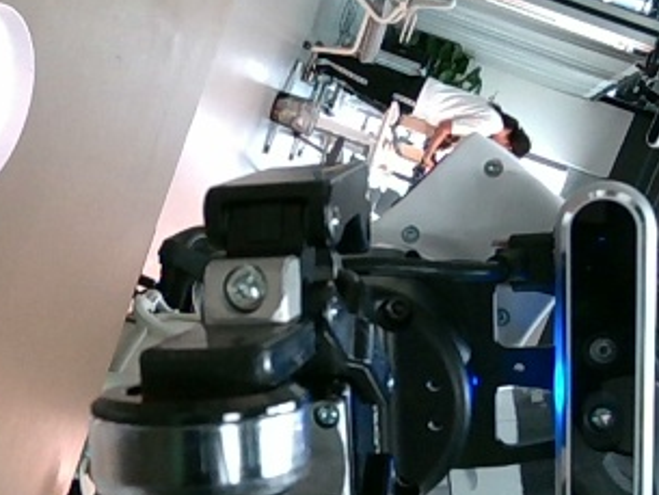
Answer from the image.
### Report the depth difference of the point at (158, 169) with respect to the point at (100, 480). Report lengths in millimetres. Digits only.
1341

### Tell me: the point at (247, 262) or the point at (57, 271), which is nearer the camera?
point at (247, 262)

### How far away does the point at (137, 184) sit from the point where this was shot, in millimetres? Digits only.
1383

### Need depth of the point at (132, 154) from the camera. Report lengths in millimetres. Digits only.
1311

